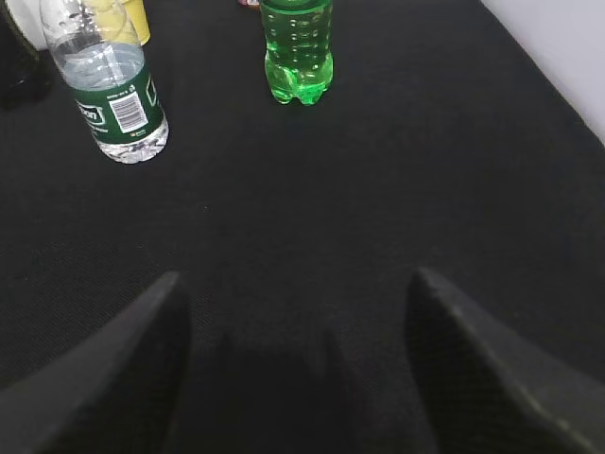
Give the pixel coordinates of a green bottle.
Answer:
[296,49]

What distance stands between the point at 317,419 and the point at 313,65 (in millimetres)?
256

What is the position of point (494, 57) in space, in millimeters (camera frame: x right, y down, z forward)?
(181, -146, 445)

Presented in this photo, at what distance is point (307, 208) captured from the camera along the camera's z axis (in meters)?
0.34

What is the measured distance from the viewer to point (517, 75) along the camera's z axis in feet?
1.41

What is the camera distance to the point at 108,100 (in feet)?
1.00

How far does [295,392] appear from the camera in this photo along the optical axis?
10.16 inches

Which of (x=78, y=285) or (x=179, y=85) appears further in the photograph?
(x=179, y=85)

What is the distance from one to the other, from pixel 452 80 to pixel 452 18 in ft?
0.34

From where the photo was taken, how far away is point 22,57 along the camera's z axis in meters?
0.38

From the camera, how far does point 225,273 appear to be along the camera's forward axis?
303 millimetres

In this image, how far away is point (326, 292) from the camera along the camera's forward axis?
0.29 m

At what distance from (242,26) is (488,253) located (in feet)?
1.07

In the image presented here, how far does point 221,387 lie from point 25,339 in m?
0.12

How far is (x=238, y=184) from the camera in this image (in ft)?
1.14

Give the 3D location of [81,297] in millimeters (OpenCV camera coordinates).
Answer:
(-139, 55, 292)
